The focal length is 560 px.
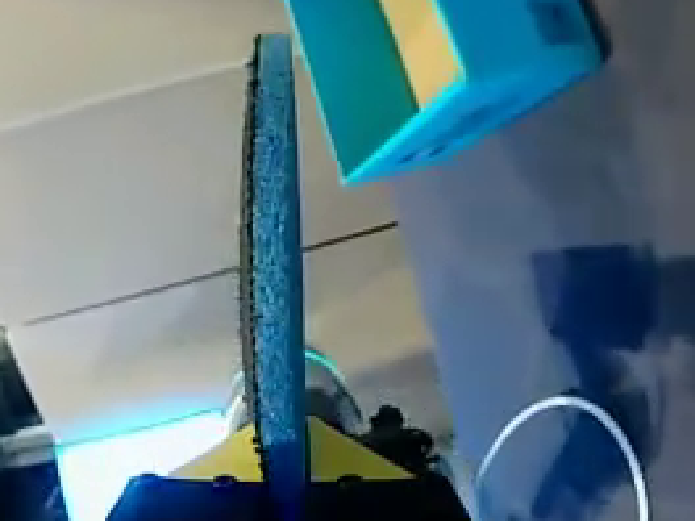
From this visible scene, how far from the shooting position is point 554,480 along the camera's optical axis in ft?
2.183

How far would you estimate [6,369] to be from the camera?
5296 millimetres

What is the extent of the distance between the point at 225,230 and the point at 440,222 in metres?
1.184

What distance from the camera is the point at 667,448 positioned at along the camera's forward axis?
0.441 meters

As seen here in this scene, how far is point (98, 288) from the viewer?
1772 mm

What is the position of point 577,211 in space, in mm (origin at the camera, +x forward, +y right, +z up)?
(502, 223, 43)

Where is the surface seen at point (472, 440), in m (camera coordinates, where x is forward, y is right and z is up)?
(0.914, 0.220, -0.313)

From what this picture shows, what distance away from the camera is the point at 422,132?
1.604ft

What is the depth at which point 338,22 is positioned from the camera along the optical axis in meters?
0.723

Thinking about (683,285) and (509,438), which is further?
(509,438)

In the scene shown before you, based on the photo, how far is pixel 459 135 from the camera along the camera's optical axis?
0.565 metres

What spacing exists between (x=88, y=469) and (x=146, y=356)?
472 millimetres

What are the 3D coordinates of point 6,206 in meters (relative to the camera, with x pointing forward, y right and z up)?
(1.613, -1.145, 0.167)

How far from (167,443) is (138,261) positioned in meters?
0.647

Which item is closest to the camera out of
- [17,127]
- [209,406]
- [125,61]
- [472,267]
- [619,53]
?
[619,53]

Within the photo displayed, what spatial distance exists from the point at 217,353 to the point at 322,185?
2.335 ft

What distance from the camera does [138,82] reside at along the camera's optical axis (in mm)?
1650

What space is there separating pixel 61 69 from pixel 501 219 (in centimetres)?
161.0

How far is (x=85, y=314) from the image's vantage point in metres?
1.779

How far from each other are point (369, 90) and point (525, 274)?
1.051 feet

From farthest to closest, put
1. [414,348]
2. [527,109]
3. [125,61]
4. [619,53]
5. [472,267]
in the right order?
1. [414,348]
2. [125,61]
3. [472,267]
4. [527,109]
5. [619,53]

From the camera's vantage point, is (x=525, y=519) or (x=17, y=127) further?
(x=17, y=127)

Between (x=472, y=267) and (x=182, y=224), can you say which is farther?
(x=182, y=224)
